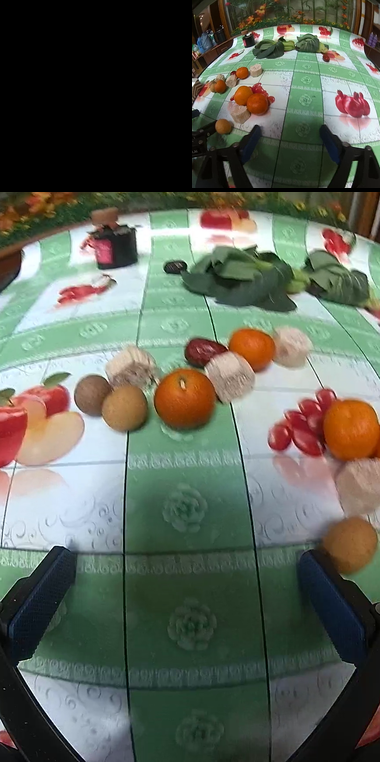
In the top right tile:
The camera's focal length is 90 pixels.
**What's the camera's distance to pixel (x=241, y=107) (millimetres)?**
126 millimetres

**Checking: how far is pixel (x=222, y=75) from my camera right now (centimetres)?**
19.5 centimetres

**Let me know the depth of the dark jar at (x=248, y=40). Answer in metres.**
0.336 metres

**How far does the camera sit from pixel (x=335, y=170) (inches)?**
2.8 inches

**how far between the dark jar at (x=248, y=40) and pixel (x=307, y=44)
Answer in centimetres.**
27.0 centimetres

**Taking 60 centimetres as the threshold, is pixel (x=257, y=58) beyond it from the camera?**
no

